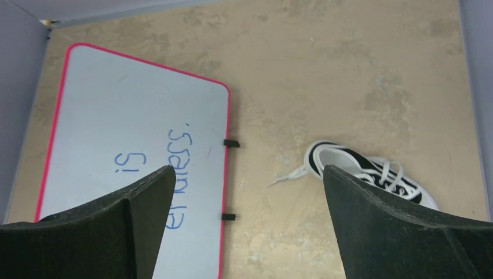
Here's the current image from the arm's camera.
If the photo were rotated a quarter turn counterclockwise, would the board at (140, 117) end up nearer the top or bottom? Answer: bottom
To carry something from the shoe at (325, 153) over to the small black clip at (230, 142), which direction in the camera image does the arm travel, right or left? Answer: left
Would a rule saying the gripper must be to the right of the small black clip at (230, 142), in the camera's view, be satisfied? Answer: yes
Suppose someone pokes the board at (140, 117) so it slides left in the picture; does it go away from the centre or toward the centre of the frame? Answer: away from the centre
